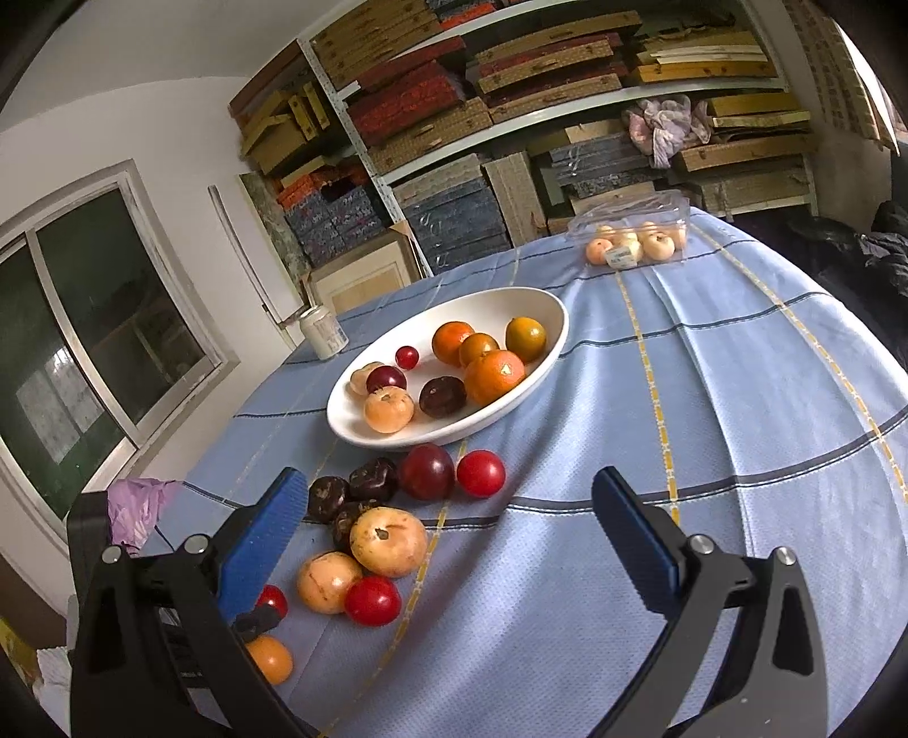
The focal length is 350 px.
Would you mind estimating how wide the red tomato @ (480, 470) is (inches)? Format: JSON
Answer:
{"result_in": 1.2}
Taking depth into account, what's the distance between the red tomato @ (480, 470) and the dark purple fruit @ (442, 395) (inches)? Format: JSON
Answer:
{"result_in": 3.7}
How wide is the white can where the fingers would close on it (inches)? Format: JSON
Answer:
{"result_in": 2.5}
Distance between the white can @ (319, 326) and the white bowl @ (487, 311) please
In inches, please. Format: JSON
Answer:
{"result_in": 12.2}
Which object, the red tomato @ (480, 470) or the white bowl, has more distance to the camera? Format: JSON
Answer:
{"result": "white bowl"}
